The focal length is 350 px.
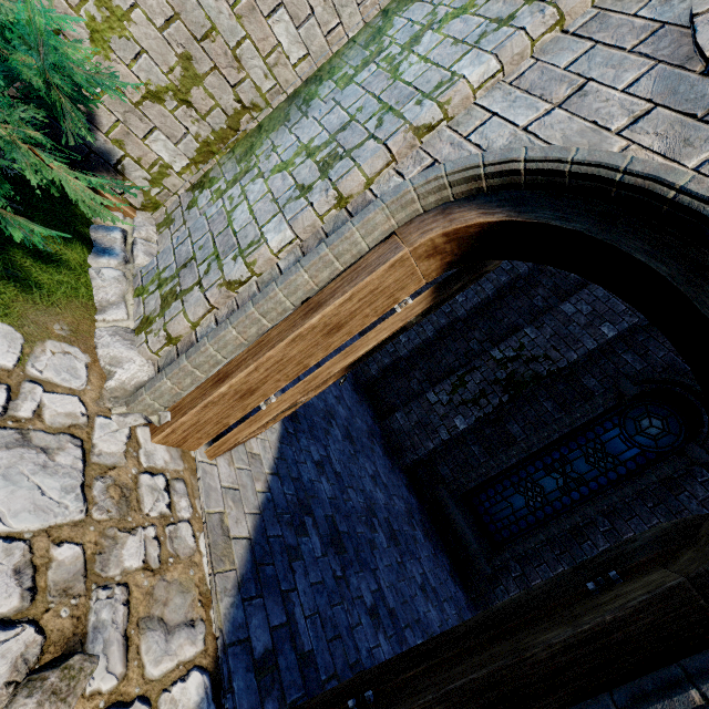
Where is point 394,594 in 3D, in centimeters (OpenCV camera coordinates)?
(43, 256, 379)

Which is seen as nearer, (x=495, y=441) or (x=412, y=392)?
(x=495, y=441)

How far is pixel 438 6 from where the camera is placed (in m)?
2.43

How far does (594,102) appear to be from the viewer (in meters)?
1.68

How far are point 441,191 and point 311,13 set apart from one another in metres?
2.62

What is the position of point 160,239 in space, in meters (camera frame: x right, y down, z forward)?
(-1.94, -1.14, 3.54)

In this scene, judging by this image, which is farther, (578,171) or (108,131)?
(108,131)

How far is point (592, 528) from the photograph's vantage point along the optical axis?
17.7 feet

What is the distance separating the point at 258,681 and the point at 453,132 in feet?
10.8

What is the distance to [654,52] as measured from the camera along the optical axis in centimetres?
163

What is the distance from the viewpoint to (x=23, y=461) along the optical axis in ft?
5.48

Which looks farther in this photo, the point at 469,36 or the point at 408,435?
the point at 408,435

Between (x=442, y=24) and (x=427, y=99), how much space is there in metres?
0.70

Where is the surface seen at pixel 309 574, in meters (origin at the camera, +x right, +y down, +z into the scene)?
(-0.36, 1.76, 2.84)

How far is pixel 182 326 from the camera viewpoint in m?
2.43

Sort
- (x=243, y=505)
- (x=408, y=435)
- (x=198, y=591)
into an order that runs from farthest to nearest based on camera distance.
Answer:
(x=408, y=435), (x=243, y=505), (x=198, y=591)

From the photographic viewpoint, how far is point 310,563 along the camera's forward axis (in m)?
2.93

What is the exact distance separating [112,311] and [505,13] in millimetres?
3227

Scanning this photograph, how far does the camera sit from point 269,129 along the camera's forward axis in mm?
3359

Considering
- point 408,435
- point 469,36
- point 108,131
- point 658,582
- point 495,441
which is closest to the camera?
point 658,582

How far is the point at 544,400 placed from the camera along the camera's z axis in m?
6.39

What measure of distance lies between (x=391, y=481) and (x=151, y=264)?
15.6ft

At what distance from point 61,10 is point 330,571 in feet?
15.8
